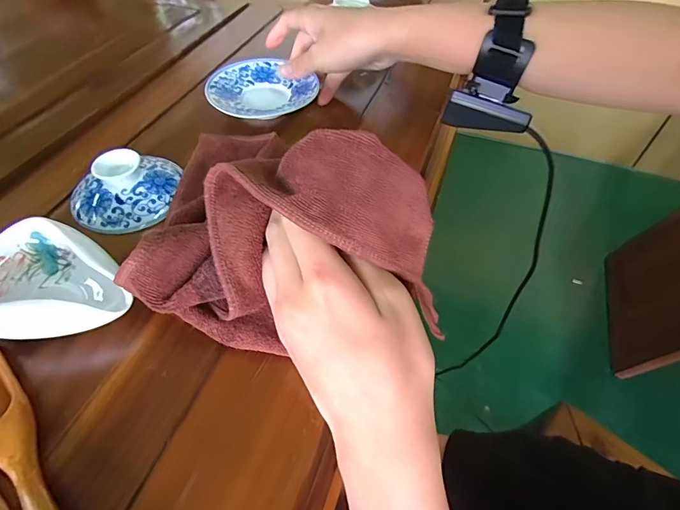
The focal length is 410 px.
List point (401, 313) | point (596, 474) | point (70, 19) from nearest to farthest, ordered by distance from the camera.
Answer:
1. point (401, 313)
2. point (596, 474)
3. point (70, 19)

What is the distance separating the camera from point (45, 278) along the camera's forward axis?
0.252 m

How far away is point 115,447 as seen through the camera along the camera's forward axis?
7.56 inches

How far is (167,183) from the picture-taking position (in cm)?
30.1

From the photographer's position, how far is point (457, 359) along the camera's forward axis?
3.726 feet

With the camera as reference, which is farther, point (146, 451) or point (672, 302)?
point (672, 302)

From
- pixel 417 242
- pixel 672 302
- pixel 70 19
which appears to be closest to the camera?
pixel 417 242

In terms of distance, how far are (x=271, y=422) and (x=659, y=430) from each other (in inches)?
49.42

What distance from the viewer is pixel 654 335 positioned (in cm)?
102.5

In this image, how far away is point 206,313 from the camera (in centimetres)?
22.7

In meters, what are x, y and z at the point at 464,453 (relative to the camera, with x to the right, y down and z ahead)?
(0.137, 0.219, 0.446)

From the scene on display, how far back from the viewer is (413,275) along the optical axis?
0.692ft

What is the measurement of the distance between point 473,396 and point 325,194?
100.4 cm

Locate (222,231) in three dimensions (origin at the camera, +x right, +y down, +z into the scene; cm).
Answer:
(-6.2, -1.3, 21.5)

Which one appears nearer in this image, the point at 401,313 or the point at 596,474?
the point at 401,313

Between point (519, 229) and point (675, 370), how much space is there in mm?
538

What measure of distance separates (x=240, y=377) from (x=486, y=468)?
33.8cm

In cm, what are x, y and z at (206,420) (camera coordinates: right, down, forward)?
(-6.8, 8.4, 20.6)

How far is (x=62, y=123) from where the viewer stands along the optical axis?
0.382m

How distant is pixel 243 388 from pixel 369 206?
4.64 inches

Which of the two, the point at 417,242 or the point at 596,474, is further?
the point at 596,474

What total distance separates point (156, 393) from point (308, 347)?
9.0cm

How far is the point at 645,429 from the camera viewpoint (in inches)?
41.54
